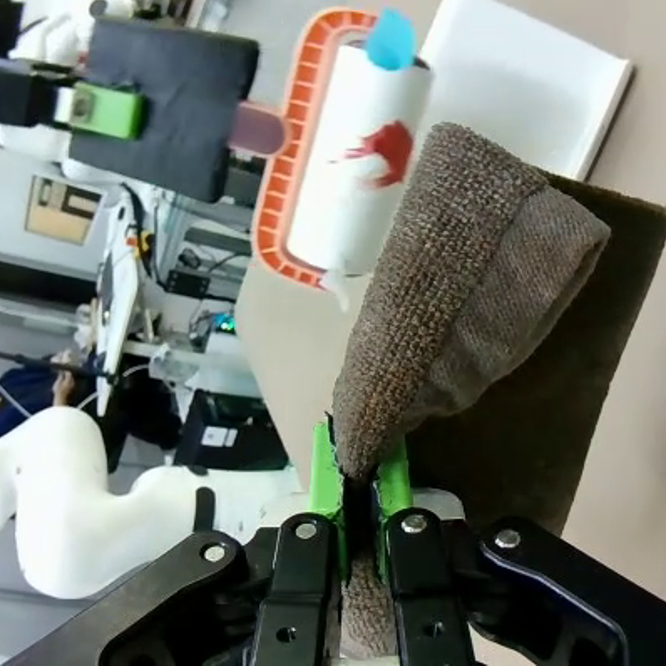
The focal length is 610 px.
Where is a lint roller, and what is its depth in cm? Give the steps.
Position in the image: (333, 181)
Opposite edges: (308, 285), (377, 16)
Apparent size = √((377 − 308)² + (285 − 16)²) = 278 px
Actual size ≈ 13.6 cm
Distance from the camera = focal length × actual size ÷ apparent size = 610 × 13.6 ÷ 278 = 29.8 cm
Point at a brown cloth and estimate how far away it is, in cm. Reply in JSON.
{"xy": [491, 251], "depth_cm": 11.9}
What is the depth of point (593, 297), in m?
0.15
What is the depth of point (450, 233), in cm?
11.9
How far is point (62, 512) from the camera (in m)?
0.56
